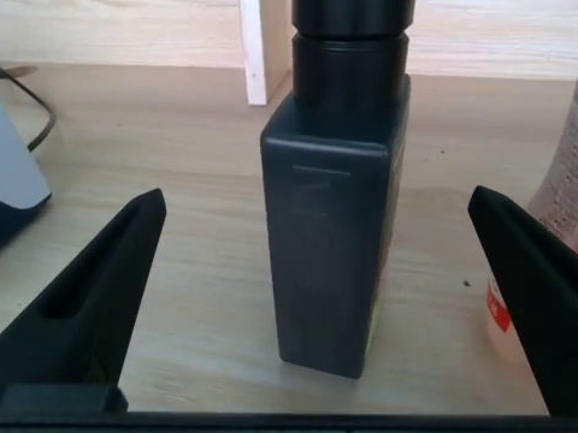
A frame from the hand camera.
Prompt: I'd like the distance from the camera to the spot at pixel column 379, row 45. I need it in inches.
Response: approximately 3.6 inches

Prompt: Which has the larger depth value, the spot at pixel column 25, row 162 or the spot at pixel column 151, row 372?
Response: the spot at pixel column 25, row 162

Prompt: How far away from the viewer does the spot at pixel column 27, row 114 sit? I need it in inches.
Response: approximately 15.0 inches

Prompt: What's the camera's distance to the spot at pixel column 255, row 116? I need it in inches.
Response: approximately 13.8 inches

Prompt: What's the distance from my viewpoint to the spot at pixel column 485, row 373? I need it in inches.
Response: approximately 6.0 inches

Prompt: Distance of the spot at pixel column 161, row 374 from the lens? I need it in inches.
Response: approximately 6.3 inches

